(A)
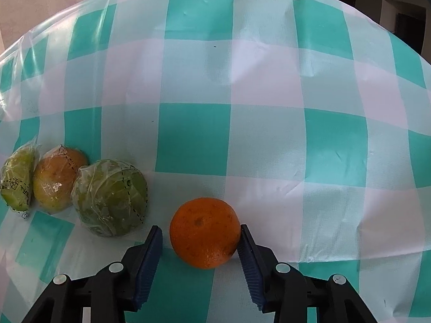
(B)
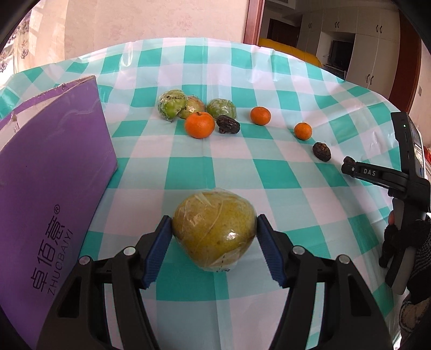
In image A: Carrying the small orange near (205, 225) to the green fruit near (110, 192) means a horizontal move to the left in the frame.
